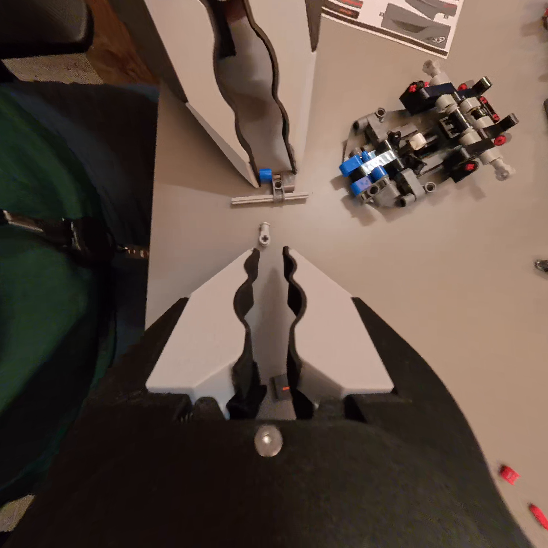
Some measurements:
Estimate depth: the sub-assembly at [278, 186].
17.7 cm
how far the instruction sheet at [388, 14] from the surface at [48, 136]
29.3 cm
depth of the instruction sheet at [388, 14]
20.2 cm
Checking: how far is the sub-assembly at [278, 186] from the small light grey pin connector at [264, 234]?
3.9 cm
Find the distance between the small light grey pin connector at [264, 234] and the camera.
16.8 cm
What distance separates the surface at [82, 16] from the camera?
26.2 cm
